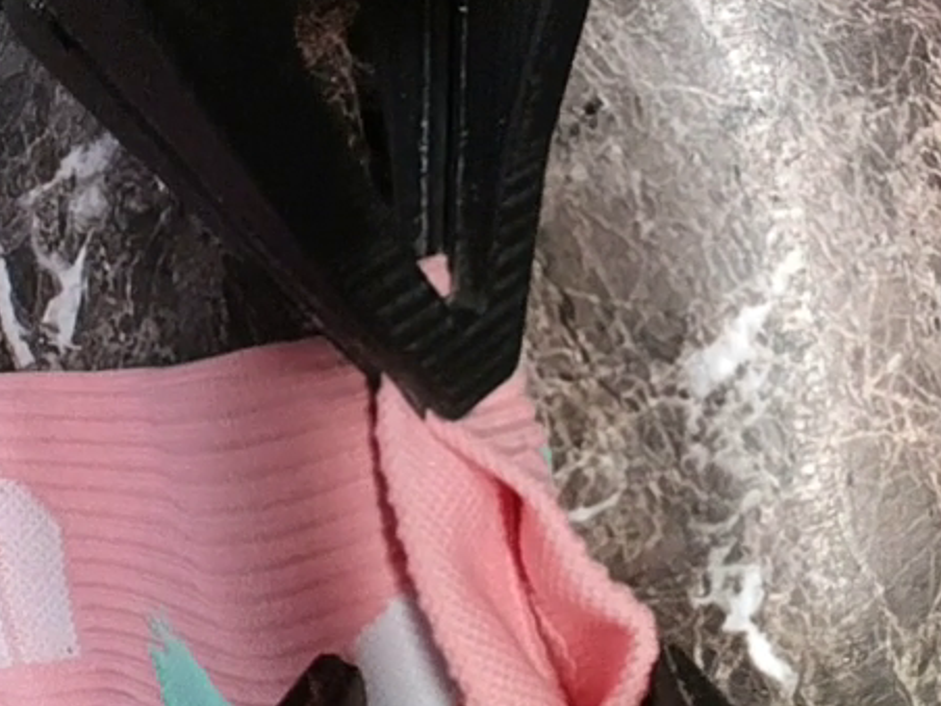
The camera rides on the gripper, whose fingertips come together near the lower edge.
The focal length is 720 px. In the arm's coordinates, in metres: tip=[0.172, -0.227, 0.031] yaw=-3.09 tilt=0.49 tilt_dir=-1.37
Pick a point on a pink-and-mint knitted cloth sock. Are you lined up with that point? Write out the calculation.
Pink-and-mint knitted cloth sock: pixel (92, 567)
Going straight down, the gripper lands at: (501, 683)
Offset right in the image ≈ -0.077 m
Offset up in the image ≈ 0.007 m
Image right, in the arm's axes = (cos(yaw), sin(yaw)) = (cos(-3.09), sin(-3.09)) = (-0.999, -0.052)
Image up, in the arm's axes = (-sin(yaw), cos(yaw)) = (0.052, -0.999)
Move = offset right * image right + offset up * image up = -0.077 * (-0.999, -0.052) + 0.007 * (0.052, -0.999) = (0.077, -0.003) m
Target = tip + move = (0.172, -0.227) + (0.077, -0.003) = (0.249, -0.230) m
Length of the move = sqrt(0.077^2 + (-0.003)^2) = 0.077 m
Lined up (within 0.02 m)? 0.077 >= 0.02, so no
